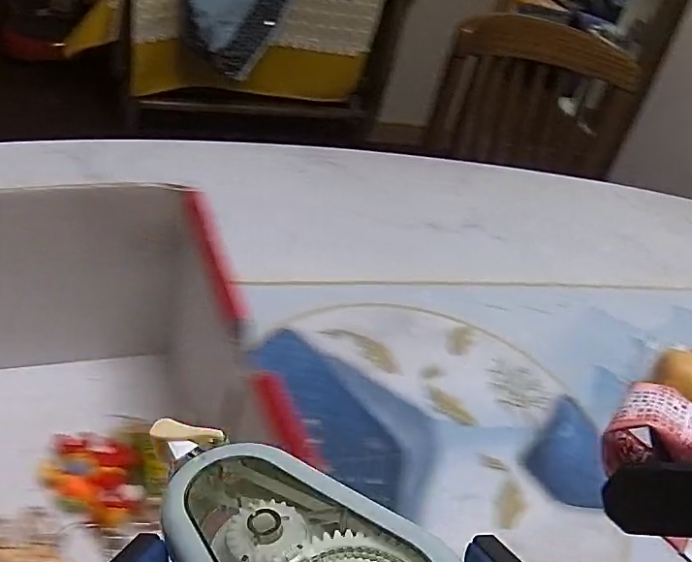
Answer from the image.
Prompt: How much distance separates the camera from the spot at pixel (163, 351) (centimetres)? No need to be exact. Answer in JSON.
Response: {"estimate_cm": 40}

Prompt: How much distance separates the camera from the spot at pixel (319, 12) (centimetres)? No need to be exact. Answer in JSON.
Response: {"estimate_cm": 192}

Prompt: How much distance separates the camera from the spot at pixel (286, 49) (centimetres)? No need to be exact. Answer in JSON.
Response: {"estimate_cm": 195}

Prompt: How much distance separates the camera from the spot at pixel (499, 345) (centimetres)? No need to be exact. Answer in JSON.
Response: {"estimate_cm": 49}

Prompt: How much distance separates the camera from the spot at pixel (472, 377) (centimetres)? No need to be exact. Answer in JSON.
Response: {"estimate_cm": 46}

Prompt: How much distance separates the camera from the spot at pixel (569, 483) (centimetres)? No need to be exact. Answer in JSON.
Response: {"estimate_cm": 41}

